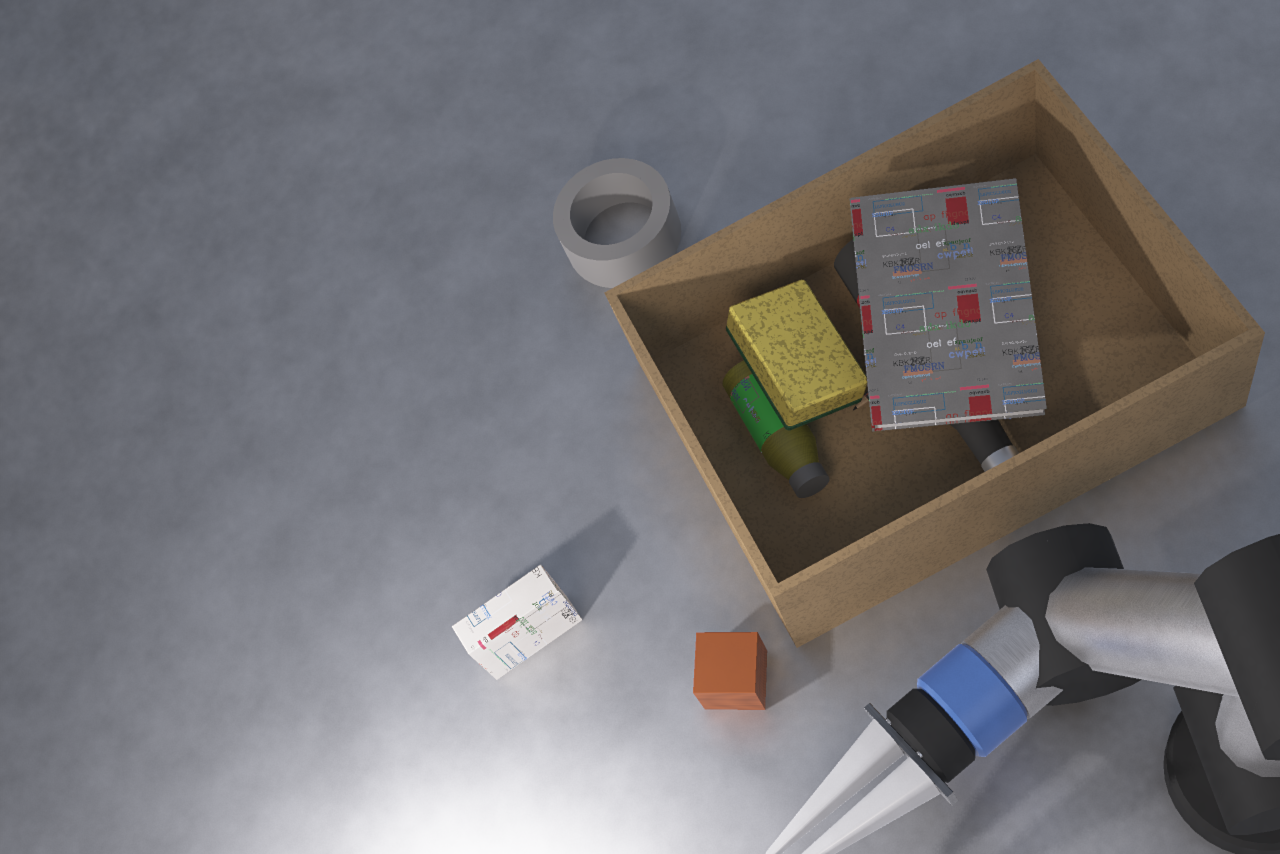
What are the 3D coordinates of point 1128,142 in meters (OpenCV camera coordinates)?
(0.423, -0.247, 1.331)

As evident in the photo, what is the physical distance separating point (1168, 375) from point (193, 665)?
2.724 feet

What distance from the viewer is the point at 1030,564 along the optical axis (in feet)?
3.451

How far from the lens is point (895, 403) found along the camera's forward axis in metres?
1.172

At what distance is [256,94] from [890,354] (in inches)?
30.54

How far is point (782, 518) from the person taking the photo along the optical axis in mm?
1251

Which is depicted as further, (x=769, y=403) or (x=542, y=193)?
(x=542, y=193)

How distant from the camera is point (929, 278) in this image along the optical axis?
119.6 cm

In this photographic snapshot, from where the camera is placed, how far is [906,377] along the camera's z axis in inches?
46.32

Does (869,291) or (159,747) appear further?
(159,747)

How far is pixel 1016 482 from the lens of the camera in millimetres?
1125

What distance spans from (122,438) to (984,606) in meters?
0.805

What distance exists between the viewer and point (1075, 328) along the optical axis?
126.4 cm

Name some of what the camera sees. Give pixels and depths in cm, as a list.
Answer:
- sponge (796, 354): 123.3 cm
- book (946, 306): 118.7 cm

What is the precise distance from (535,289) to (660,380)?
255 millimetres

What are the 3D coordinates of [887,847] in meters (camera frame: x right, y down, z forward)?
(0.181, 0.308, 1.124)

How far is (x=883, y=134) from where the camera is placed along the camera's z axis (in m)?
1.394

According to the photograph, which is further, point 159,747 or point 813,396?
point 159,747
